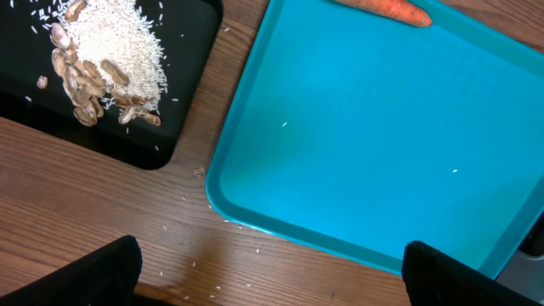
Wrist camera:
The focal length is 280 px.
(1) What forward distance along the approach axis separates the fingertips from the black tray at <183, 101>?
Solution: 221 mm
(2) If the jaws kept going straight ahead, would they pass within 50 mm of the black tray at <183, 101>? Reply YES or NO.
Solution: NO
